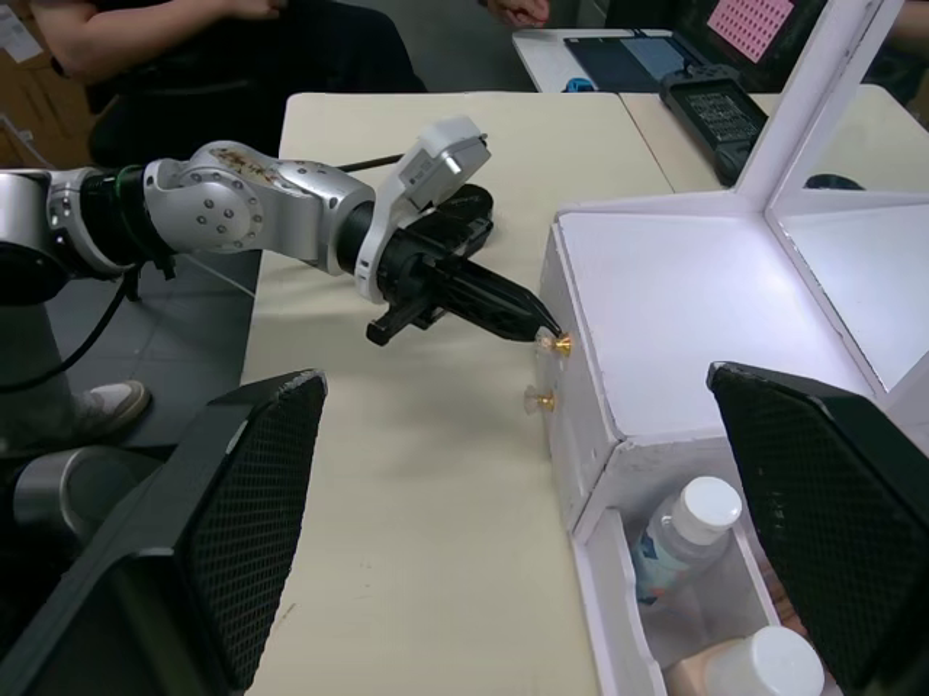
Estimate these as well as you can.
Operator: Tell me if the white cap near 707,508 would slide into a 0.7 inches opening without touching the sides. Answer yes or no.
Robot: no
